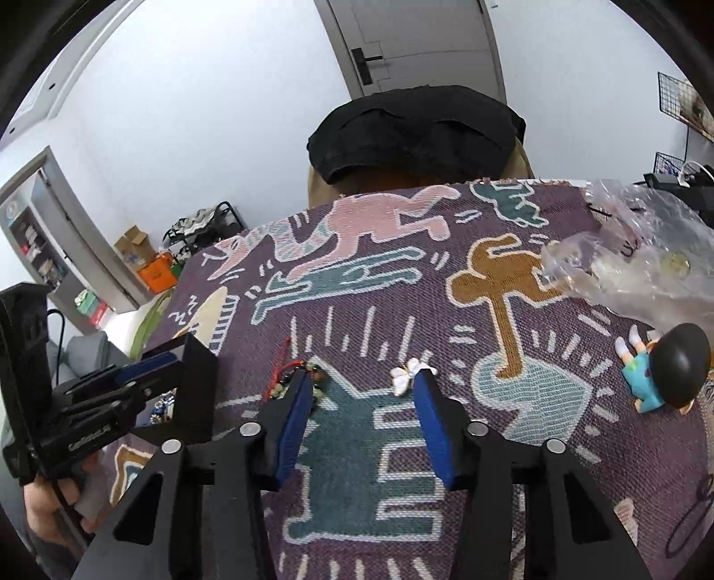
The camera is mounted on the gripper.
camera range gap the spot at <293, 126> over the spot at <549, 187>: 100cm.
camera range gap the spot at <331, 129> over the spot at <452, 112>: 10cm.
camera range gap the spot at <260, 84> over the spot at <198, 263>: 60cm.
the spot at <251, 362> distance from viewpoint: 30cm.
